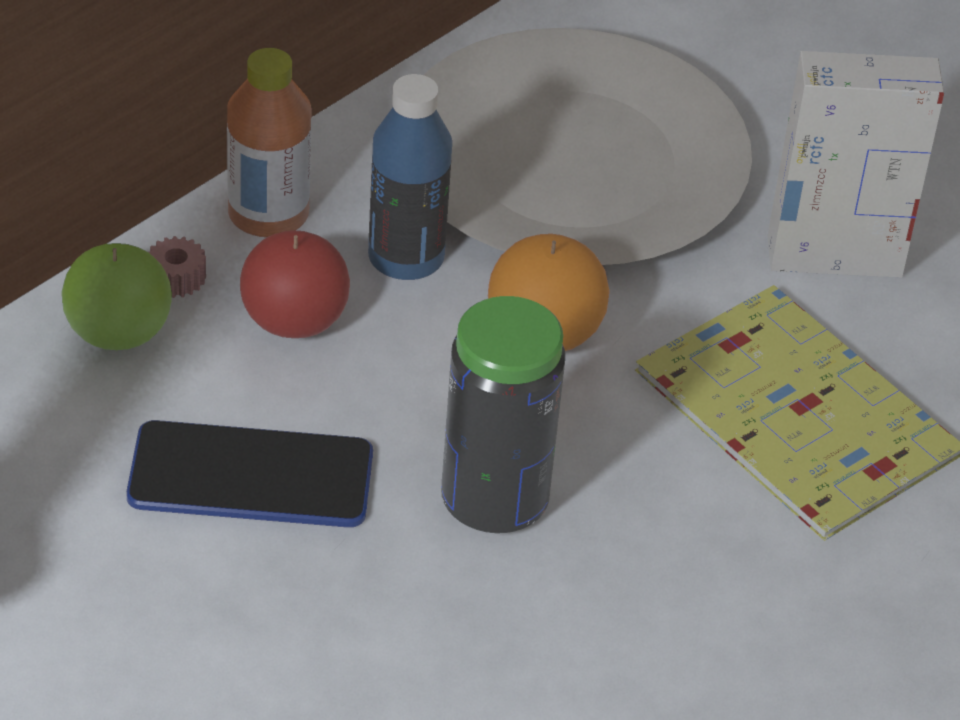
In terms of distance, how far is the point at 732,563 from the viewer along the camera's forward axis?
182.6 centimetres

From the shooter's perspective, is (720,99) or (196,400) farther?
(720,99)

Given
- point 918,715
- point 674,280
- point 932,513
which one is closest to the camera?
point 918,715

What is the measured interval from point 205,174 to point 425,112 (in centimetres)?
82.3

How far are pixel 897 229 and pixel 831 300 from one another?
6.7 cm

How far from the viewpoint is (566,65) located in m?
2.144

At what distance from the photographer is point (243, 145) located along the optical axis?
6.416 ft

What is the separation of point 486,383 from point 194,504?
0.723ft

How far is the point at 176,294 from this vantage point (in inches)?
77.35

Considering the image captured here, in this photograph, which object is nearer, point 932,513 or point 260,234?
point 932,513

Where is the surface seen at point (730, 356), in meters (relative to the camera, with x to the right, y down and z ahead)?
(0.170, -0.002, 1.943)

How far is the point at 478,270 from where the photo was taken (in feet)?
6.562

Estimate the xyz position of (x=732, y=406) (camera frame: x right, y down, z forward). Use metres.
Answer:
(0.168, 0.031, 1.910)

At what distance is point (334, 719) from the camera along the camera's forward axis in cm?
172.2

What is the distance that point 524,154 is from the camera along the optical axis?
6.830 ft

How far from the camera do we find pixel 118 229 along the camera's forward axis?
103.68 inches

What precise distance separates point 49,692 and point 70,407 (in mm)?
235

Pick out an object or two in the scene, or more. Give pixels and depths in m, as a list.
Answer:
- bottle (410, 183): 1.924 m
- jar (502, 414): 1.745 m
